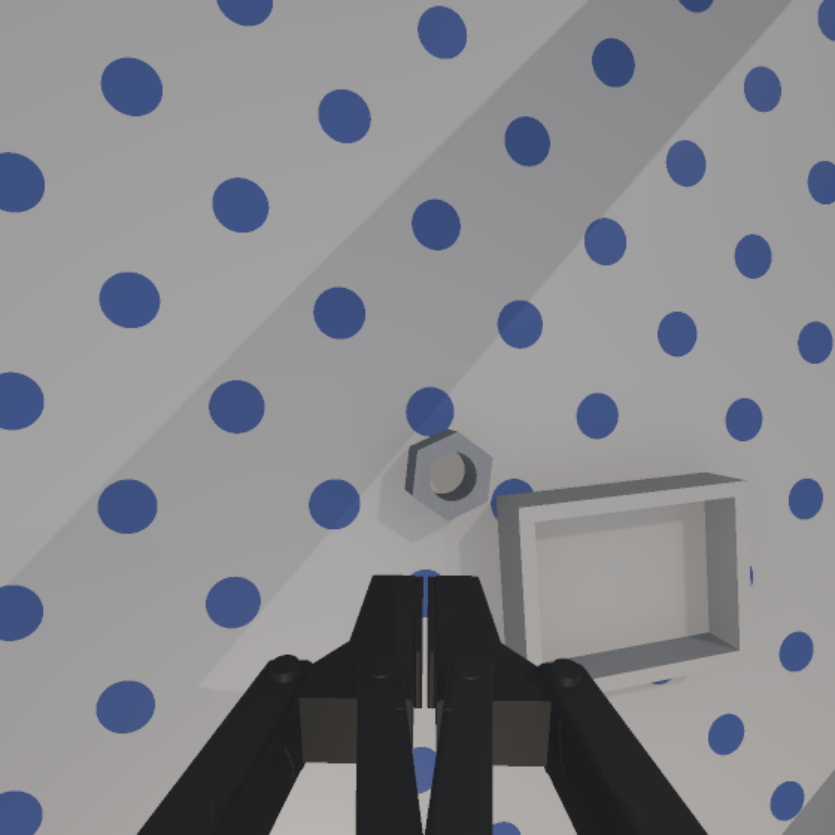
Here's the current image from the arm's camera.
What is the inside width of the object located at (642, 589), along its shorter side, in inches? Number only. 2.2
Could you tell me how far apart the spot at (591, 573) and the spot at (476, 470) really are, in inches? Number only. 2.5
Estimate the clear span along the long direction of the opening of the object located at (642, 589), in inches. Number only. 3.0
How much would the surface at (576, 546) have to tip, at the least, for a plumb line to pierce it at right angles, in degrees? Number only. 0
